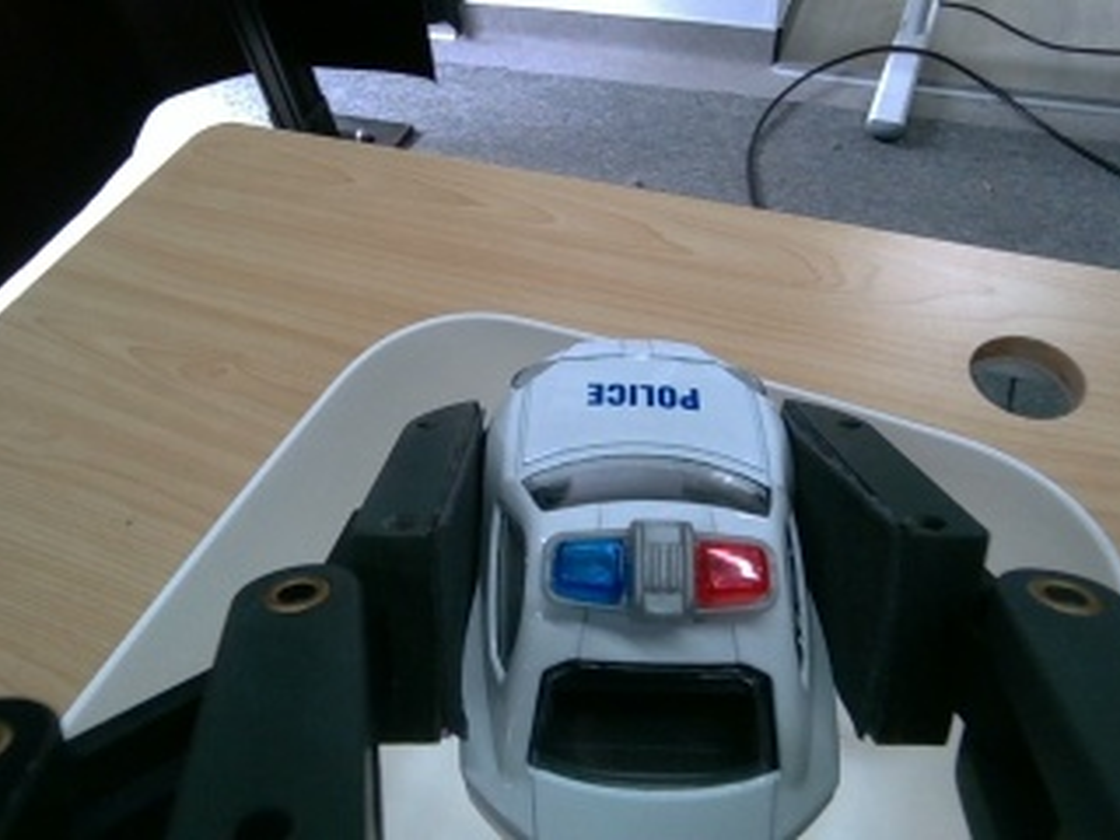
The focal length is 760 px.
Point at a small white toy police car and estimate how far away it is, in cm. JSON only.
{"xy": [652, 691], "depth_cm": 7.7}
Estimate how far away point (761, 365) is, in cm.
37.2
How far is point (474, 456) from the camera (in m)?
0.09
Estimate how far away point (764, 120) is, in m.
1.54
